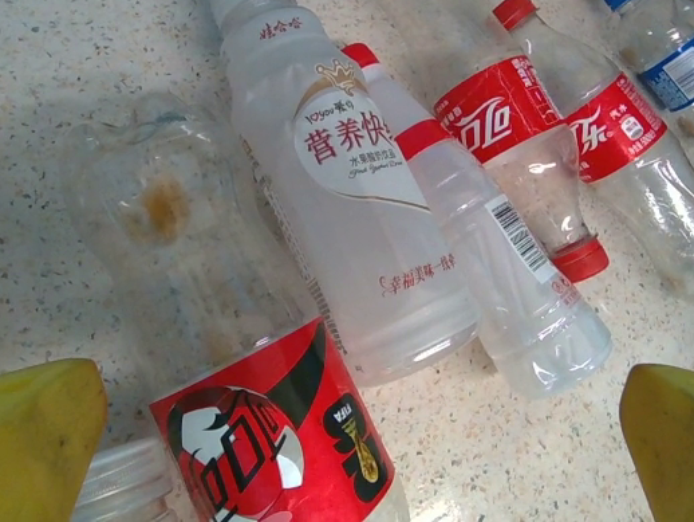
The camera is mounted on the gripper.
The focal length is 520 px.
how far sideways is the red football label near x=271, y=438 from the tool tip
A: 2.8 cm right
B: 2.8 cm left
B
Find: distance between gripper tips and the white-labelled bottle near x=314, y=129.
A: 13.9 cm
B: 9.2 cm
A
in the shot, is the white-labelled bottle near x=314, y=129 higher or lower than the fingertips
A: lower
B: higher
B
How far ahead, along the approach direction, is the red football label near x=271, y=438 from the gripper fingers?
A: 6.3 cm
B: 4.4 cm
B
